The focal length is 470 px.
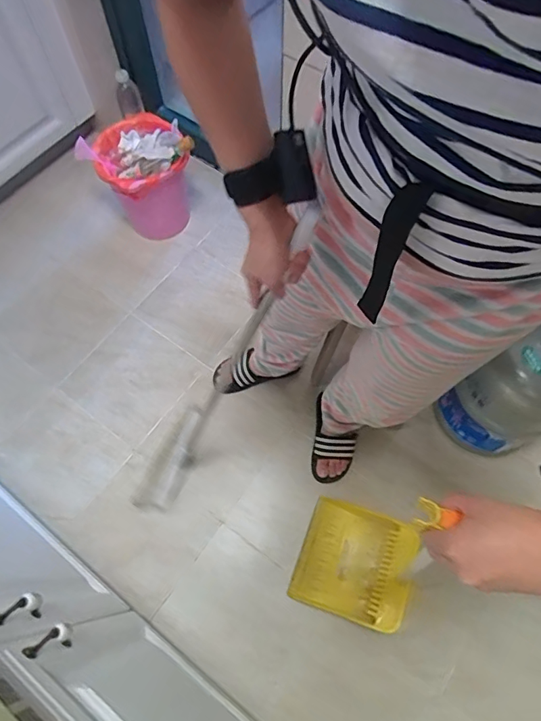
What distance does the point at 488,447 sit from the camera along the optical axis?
1.15m

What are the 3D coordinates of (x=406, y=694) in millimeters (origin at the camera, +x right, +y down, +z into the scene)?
(297, 729, 1016)

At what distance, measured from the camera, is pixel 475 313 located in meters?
0.52

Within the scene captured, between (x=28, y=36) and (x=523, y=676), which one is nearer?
(x=523, y=676)

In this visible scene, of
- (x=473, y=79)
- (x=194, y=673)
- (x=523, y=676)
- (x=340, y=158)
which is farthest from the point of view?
(x=523, y=676)

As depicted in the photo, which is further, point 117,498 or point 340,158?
point 117,498

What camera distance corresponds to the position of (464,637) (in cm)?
104.4

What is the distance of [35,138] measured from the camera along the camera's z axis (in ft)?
4.77

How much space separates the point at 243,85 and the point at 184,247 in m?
1.08

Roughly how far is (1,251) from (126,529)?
0.94 metres

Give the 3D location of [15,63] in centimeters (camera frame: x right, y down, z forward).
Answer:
(-75.1, -87.7, 137.5)

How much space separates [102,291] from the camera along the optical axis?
146.2cm

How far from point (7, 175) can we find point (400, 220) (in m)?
1.47

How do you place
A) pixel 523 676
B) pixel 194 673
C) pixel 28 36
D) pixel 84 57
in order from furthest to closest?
pixel 84 57
pixel 28 36
pixel 523 676
pixel 194 673

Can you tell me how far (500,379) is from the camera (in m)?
1.01

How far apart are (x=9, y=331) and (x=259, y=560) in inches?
38.09

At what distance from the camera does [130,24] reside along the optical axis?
1357mm

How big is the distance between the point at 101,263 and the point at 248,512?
0.92 metres

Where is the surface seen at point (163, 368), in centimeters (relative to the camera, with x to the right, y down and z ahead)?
(-30.4, 2.2, 132.1)

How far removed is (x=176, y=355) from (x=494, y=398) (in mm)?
826

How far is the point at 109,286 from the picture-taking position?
4.792 ft

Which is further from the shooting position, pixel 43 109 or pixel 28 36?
pixel 43 109

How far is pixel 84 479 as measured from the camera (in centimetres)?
119.5
